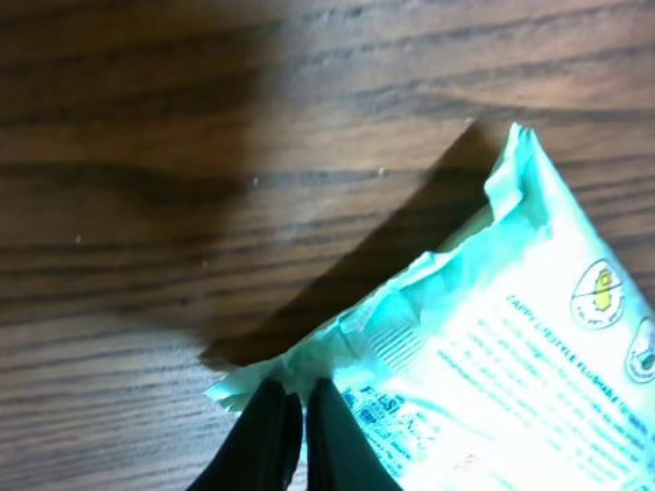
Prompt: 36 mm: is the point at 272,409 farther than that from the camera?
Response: Yep.

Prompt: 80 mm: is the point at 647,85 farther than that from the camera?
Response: Yep.

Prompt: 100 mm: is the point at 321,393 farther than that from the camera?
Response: Nope.

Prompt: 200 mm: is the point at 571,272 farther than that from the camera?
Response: Nope.

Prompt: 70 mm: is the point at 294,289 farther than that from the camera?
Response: Yep.

